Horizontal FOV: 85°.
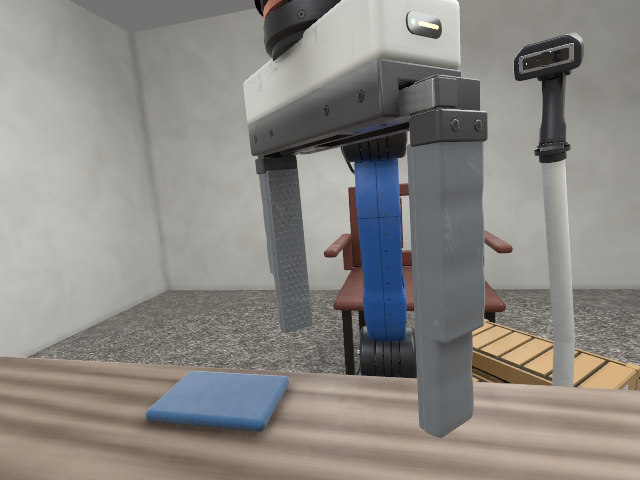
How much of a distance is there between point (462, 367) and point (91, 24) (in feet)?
13.450

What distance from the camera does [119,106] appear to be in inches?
132.55

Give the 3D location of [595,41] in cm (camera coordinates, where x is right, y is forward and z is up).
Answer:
(213.1, 270.6, 153.6)

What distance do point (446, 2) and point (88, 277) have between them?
11.485ft

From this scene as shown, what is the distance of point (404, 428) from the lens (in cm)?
41.6

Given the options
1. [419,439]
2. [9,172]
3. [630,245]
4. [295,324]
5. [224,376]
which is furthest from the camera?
[630,245]

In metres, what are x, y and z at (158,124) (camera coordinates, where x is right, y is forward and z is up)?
(-1.681, 3.642, 1.202)

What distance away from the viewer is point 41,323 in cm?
257.3

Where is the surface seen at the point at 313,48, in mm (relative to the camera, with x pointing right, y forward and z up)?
(-3, 153, 84)

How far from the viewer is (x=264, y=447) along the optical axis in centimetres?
40.2

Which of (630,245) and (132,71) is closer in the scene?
(630,245)

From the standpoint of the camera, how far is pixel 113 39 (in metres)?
3.324

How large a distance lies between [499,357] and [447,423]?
3.841 ft

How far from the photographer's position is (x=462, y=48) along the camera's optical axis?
2913 millimetres

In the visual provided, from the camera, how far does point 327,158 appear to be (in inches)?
130.40

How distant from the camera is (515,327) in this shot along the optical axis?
2369 mm

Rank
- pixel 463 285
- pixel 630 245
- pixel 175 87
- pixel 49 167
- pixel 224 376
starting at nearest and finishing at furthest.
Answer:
pixel 463 285 < pixel 224 376 < pixel 49 167 < pixel 630 245 < pixel 175 87

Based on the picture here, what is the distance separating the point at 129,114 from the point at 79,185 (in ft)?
3.235

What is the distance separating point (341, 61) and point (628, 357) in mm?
2530

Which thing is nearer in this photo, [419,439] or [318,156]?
[419,439]

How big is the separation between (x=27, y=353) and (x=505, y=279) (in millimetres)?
3816

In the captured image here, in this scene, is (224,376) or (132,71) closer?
(224,376)

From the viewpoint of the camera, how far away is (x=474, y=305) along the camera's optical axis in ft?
0.453
